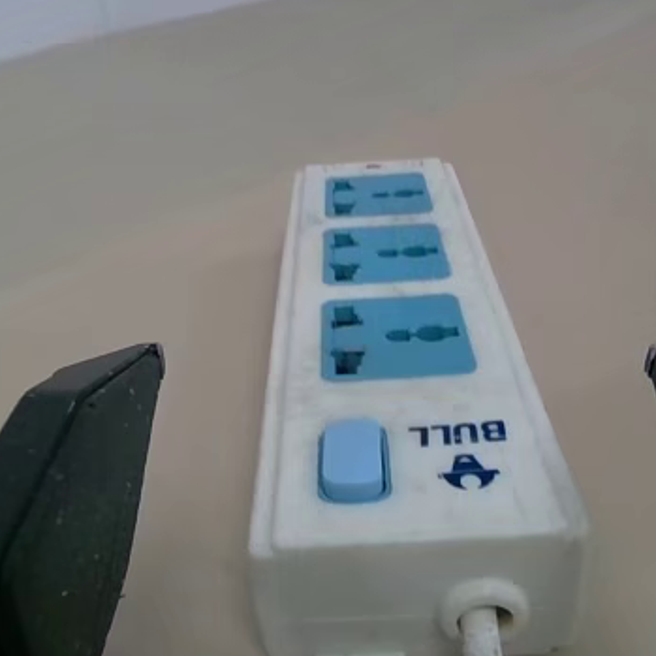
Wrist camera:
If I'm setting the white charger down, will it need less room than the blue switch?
no
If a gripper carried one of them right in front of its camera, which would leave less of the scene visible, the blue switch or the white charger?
the white charger
